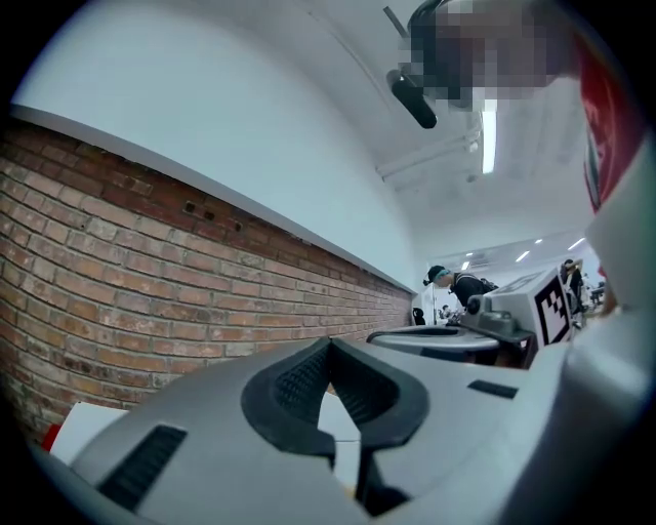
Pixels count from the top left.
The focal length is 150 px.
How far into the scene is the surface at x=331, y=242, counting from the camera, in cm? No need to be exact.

80

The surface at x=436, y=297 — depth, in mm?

3343

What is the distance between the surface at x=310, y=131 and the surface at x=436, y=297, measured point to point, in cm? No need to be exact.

415

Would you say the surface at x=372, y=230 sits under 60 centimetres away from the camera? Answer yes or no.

no

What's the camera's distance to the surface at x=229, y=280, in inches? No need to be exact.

20

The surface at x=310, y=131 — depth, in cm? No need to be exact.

81

